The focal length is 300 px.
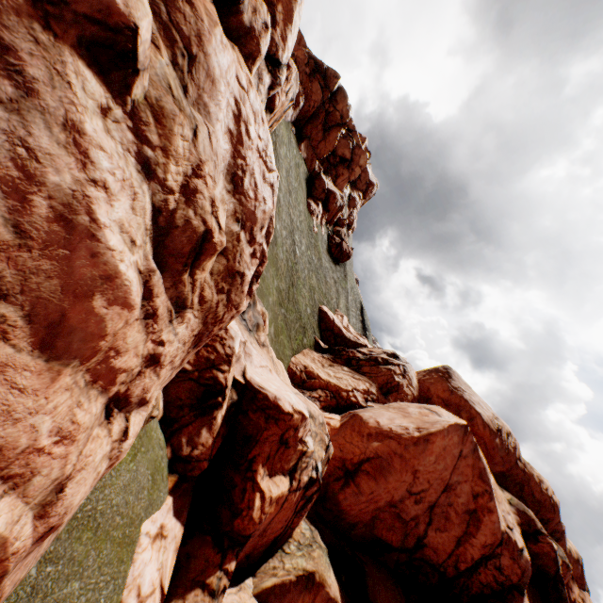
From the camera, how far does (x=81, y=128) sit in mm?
2447

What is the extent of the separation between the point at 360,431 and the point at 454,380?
800 inches

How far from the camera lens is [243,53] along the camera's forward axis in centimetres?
511

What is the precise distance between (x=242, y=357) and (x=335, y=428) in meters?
15.2

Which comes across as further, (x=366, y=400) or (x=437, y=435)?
(x=366, y=400)

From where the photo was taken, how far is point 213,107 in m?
3.91

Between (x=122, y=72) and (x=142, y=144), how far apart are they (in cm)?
59

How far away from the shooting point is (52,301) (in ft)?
8.37

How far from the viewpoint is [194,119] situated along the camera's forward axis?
358 cm

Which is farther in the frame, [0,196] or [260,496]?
[260,496]

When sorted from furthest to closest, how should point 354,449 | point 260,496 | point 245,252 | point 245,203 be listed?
1. point 354,449
2. point 260,496
3. point 245,252
4. point 245,203

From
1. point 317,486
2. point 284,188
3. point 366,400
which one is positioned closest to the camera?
point 317,486

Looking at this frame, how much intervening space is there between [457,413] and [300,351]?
19.1 metres

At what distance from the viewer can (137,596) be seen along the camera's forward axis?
6523 mm

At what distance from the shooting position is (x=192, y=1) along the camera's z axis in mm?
3406

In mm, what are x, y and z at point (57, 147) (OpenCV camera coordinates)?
(-1893, -1193, 2334)

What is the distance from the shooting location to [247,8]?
15.4 ft

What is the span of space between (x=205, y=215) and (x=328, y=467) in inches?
815

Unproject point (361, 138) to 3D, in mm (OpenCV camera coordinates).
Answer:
(14250, -38936, 71812)

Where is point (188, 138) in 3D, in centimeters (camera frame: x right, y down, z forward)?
(-130, -188, 347)

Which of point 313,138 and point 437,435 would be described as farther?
point 313,138

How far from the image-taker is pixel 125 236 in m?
2.96

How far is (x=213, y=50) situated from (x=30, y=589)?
7.83m
